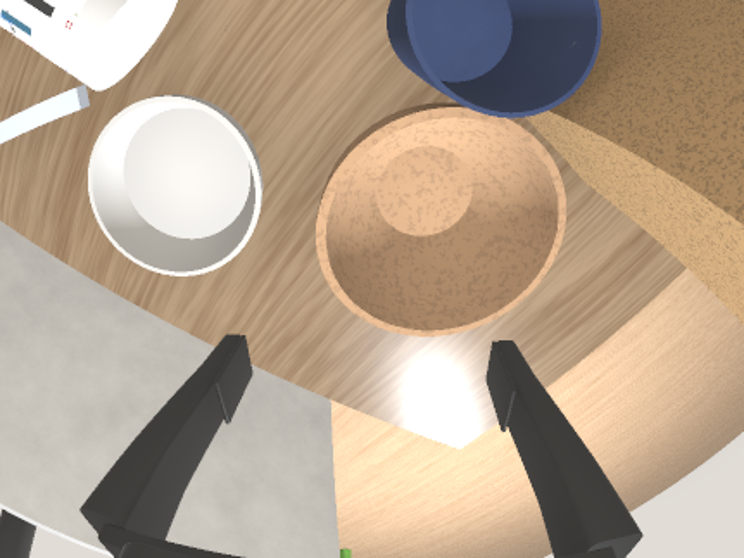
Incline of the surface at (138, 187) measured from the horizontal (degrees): 0°
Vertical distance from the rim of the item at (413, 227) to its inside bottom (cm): 5.1 centimetres
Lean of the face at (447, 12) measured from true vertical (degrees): 90°
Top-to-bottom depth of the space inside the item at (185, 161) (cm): 2.3 centimetres
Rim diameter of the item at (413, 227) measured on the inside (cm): 10.2 centimetres
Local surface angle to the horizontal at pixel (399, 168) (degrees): 1°
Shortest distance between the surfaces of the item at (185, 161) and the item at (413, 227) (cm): 2.9 centimetres
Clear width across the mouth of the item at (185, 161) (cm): 8.6 centimetres
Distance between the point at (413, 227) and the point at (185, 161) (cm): 12.7 centimetres
